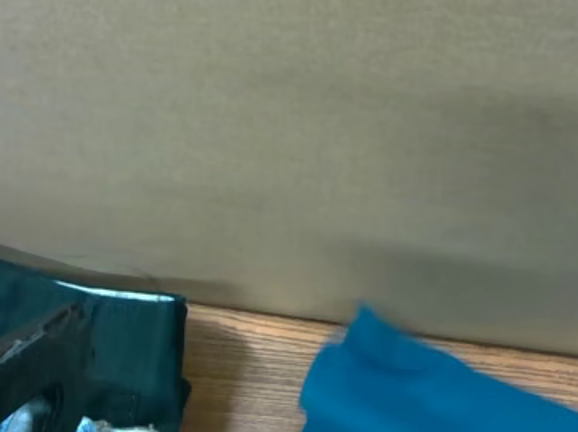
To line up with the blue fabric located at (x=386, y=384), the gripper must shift right.
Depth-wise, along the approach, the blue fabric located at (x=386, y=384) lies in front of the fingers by 131mm.
